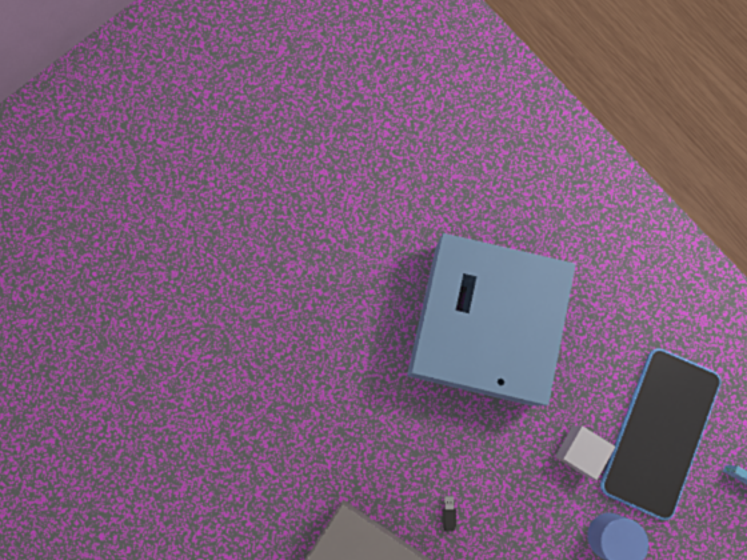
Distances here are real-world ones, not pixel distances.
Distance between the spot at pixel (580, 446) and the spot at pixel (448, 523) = 14.7 centimetres
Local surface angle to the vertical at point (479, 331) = 90°
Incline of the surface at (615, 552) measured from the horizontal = 1°
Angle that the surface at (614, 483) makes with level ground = 0°
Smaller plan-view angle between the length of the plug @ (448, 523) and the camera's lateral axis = 89°
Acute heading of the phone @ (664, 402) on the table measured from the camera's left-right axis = 66°
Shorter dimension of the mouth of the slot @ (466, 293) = 1.3 centimetres
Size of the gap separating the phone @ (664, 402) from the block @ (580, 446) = 0.8 centimetres
